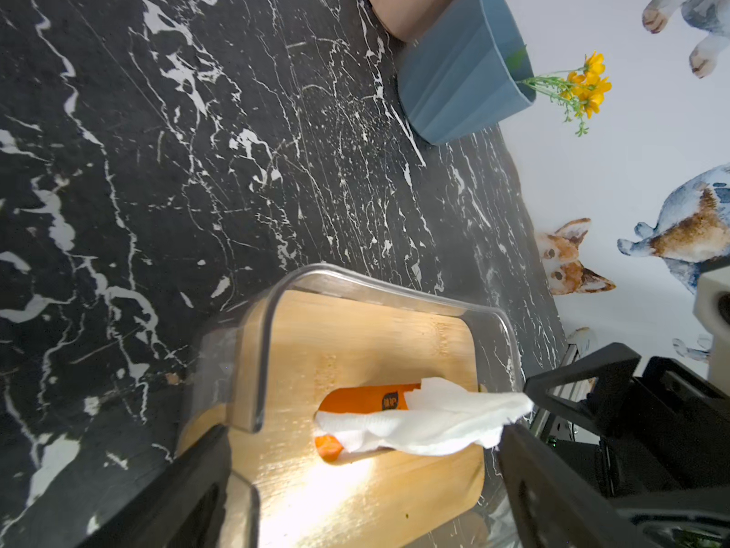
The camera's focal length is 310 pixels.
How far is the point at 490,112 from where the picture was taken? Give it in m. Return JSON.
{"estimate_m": 0.330}
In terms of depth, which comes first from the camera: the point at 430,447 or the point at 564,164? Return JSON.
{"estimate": "point at 430,447"}
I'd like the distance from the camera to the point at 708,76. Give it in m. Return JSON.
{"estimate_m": 0.460}
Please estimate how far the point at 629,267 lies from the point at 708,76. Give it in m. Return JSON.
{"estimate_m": 0.299}
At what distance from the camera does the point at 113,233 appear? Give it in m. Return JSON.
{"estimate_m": 0.160}
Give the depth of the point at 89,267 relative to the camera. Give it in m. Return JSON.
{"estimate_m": 0.152}
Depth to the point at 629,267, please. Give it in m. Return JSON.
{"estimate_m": 0.573}
